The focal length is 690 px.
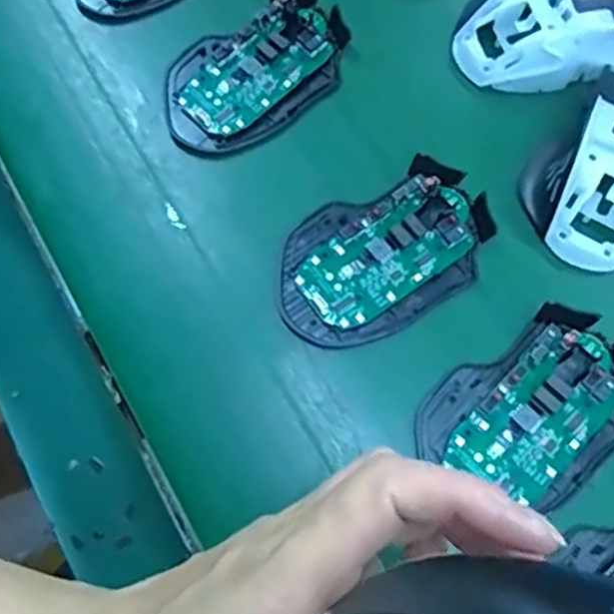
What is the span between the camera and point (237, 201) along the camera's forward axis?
14.58 inches

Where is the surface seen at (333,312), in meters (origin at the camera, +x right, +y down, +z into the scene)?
(0.013, 0.003, 0.342)

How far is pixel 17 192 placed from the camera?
1.209 feet

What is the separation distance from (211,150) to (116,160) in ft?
0.17

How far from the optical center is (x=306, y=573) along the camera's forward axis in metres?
0.17

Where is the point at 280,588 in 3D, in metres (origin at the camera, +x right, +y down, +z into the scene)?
(-0.007, 0.068, 0.172)

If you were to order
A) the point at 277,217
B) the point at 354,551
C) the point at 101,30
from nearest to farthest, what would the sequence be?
the point at 354,551, the point at 277,217, the point at 101,30

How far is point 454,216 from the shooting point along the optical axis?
0.36 meters

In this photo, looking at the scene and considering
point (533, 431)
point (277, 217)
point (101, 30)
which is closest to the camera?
point (533, 431)

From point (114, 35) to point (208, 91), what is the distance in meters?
0.08

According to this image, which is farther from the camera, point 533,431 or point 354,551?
point 533,431

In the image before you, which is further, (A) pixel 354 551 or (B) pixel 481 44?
(B) pixel 481 44

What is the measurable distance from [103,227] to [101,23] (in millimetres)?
134

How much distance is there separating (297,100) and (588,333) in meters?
0.20

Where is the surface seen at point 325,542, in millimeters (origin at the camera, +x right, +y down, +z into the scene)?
(4, 58, 174)

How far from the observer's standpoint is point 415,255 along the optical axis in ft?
1.15

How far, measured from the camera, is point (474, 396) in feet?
1.11

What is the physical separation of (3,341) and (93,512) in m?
0.10

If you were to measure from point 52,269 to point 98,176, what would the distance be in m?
0.06

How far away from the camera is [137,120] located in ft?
1.26

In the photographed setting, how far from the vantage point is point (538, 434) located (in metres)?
0.33

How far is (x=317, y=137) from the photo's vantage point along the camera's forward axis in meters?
0.38
